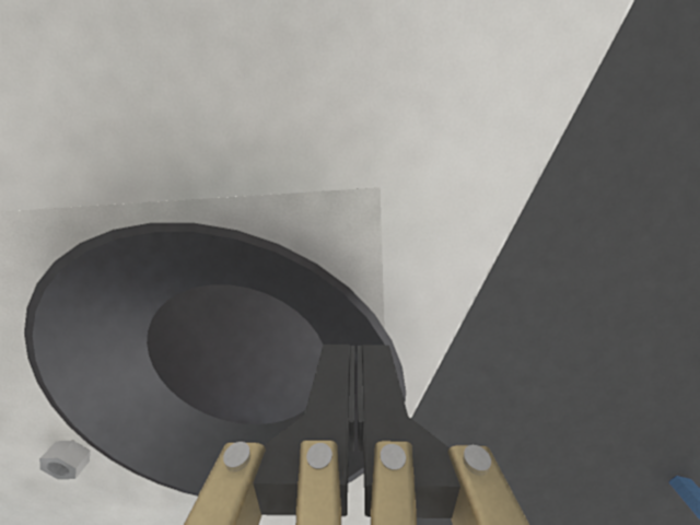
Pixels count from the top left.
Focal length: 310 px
[INFO] lens-to-nut seen at x=66, y=456 distance: 0.170 meters
[INFO] depth of the plate seen at x=187, y=343: 0.136 meters
[INFO] which nearer point x=592, y=418 vs point x=7, y=403: point x=7, y=403
[INFO] sensor-to-point x=62, y=343 distance: 0.120 meters
[INFO] point x=148, y=172 distance to camera: 0.109 meters
[INFO] point x=105, y=500 camera depth: 0.202 meters
[INFO] less depth (point x=675, y=36 vs point x=681, y=223): point x=675, y=36
[INFO] the plate seen at x=187, y=343 distance from the nut seen at x=66, y=456: 0.115 meters
